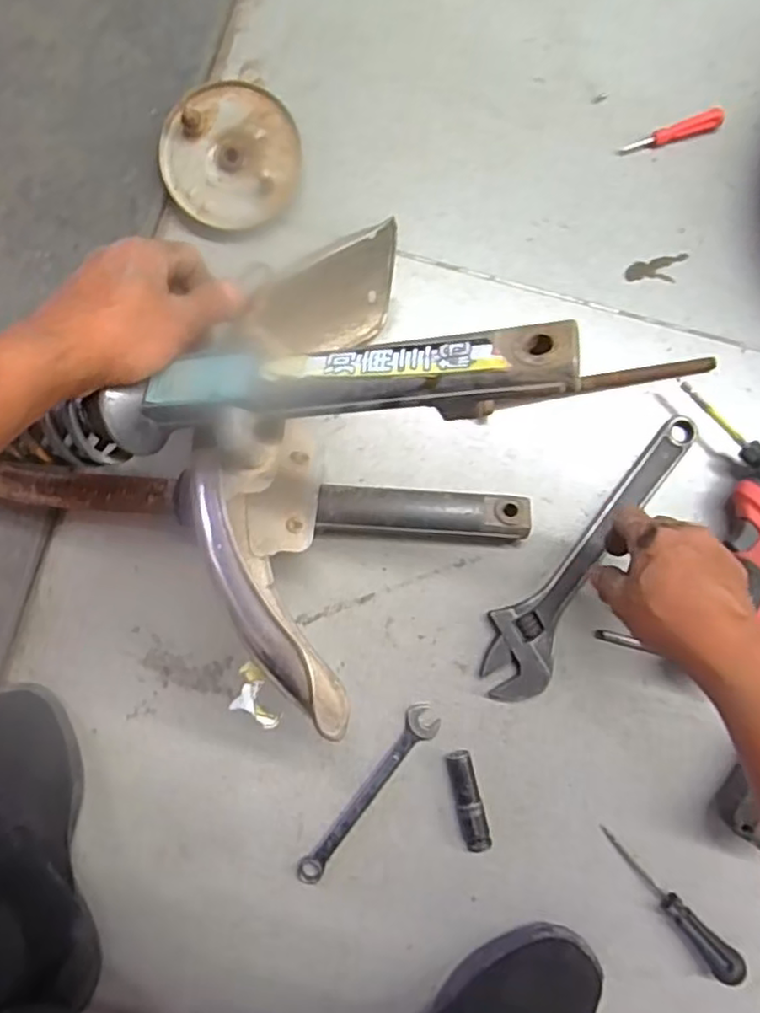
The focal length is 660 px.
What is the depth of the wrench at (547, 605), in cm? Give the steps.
Edge pixels: (673, 417), (501, 701)
Real size parallel to the image plane ≈ 29.4 cm
Size in pixels = √((673 − 501)² + (701 − 417)²) = 332 px
Distance = focal length × real size / size in pixels = 660 × 29.4 / 332 = 58.4 cm
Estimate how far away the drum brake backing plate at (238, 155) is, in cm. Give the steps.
Edge pixels: (230, 80), (230, 232)
Real size parallel to the image plane ≈ 14.1 cm
Size in pixels = 232 − 80 = 152 px
Distance = focal length × real size / size in pixels = 660 × 14.1 / 152 = 61.2 cm
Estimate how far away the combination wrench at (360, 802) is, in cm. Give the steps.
Edge pixels: (431, 709), (306, 884)
Real size parallel to the image plane ≈ 18.4 cm
Size in pixels = √((431 − 306)² + (884 − 709)²) = 215 px
Distance = focal length × real size / size in pixels = 660 × 18.4 / 215 = 56.5 cm
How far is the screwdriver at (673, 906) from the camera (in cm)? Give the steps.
Edge pixels: (601, 828), (747, 975)
Real size parallel to the image plane ≈ 17.1 cm
Size in pixels = √((747 − 601)² + (975 − 828)²) = 207 px
Distance = focal length × real size / size in pixels = 660 × 17.1 / 207 = 54.5 cm
